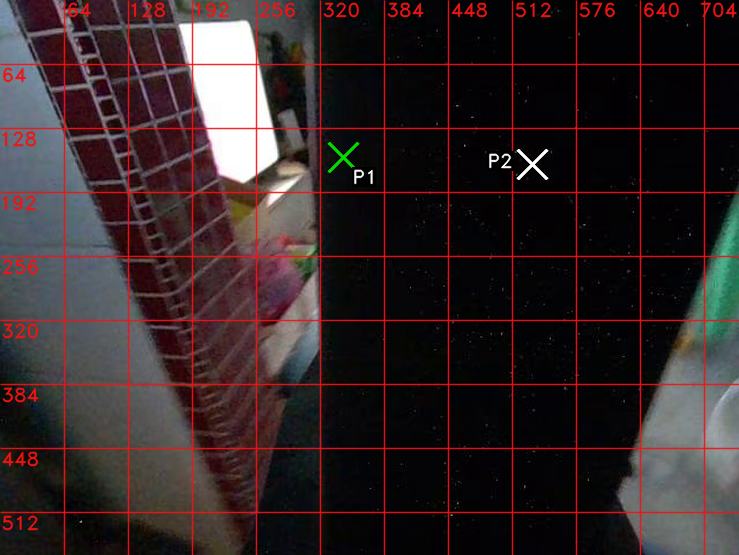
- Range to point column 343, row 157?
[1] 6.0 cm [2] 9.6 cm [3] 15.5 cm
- [1] 6.0 cm
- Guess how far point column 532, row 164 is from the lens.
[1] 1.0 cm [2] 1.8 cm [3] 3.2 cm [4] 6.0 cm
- [4] 6.0 cm
